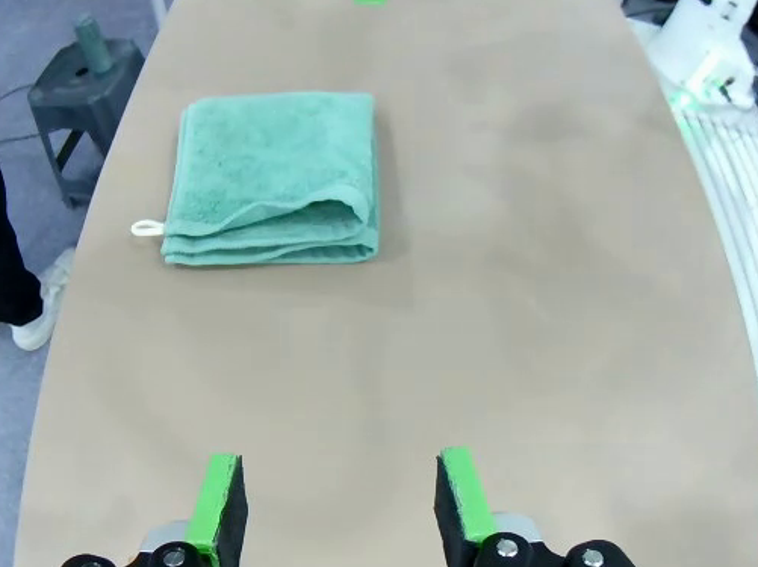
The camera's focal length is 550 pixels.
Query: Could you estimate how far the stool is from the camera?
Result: 116.0cm.
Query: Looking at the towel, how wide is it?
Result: 17.1cm.
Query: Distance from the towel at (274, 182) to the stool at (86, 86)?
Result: 103.7cm.
